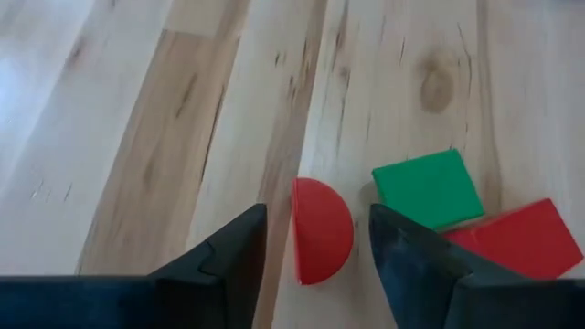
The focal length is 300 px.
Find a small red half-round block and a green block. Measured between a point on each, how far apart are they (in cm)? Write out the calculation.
Small red half-round block: at (322, 216), depth ≈ 10.1 cm
Green block: at (425, 184), depth ≈ 12.0 cm
Offset in the image plane ≈ 4.5 cm
Depth offset = 12.0 − 10.1 = 1.9 cm
Total distance = √(offset in the image plane² + depth offset²) = √(4.5² + 1.9²) = 4.9 cm
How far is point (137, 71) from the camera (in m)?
0.153
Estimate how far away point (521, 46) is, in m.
0.166
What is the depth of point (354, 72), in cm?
15.7
